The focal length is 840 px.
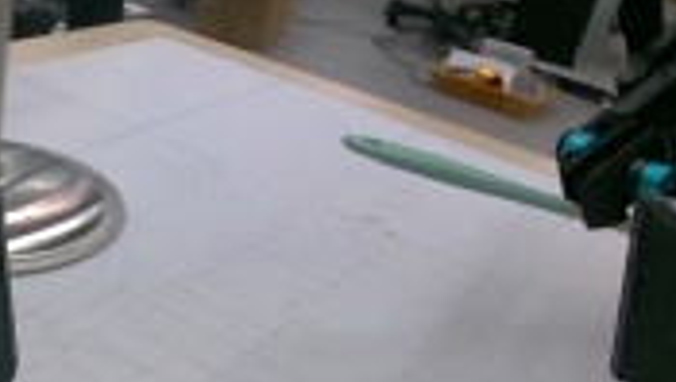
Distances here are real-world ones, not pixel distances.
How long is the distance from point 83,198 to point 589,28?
131.67 inches

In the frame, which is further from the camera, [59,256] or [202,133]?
[202,133]

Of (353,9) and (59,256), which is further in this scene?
(353,9)

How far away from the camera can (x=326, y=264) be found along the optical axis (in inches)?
17.10

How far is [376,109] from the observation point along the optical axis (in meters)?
0.734

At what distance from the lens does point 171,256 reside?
1.320 ft

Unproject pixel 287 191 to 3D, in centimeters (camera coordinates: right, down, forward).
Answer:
(-3.2, 0.0, 50.6)

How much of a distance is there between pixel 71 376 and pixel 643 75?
261mm

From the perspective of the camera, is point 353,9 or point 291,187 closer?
point 291,187

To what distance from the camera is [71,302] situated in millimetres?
349

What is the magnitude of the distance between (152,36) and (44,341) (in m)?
0.515

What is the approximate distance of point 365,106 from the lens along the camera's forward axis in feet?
2.444

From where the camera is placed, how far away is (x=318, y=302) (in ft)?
1.308

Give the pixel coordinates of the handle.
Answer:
(457, 175)

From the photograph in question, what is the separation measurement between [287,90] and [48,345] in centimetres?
40.3

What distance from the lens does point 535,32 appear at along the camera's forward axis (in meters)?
3.564

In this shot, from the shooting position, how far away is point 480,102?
9.907ft

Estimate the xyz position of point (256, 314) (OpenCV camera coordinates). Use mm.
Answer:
(-38, 56, 376)
